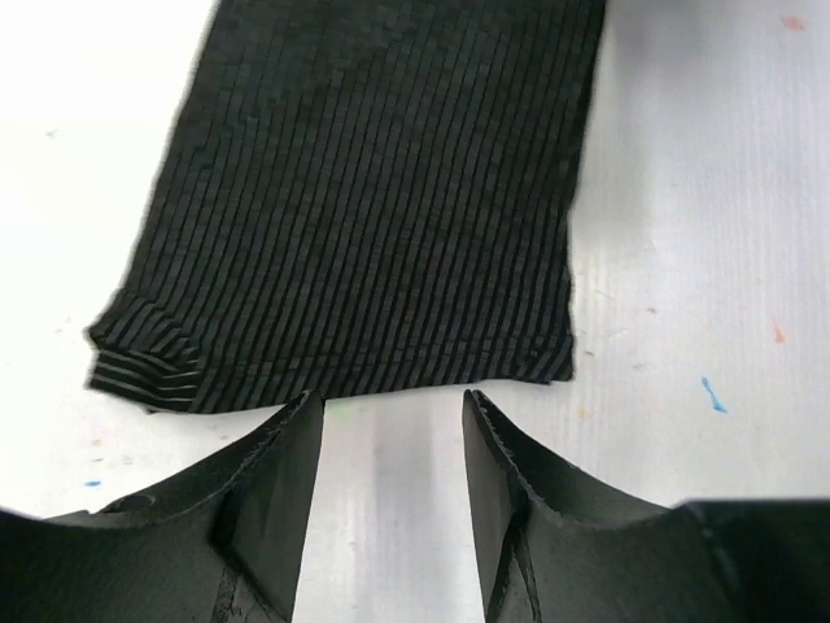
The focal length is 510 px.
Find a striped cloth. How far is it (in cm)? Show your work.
Pixel: (355, 232)
Opposite edges: (151, 206), (569, 206)
Apparent size = 569 − 151 = 418 px
True size ≈ 17.6 cm
Depth = focal length × true size / apparent size = 510 × 17.6 / 418 = 21.5 cm
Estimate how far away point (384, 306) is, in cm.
20.9
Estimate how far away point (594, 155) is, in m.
0.213
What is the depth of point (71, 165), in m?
0.226
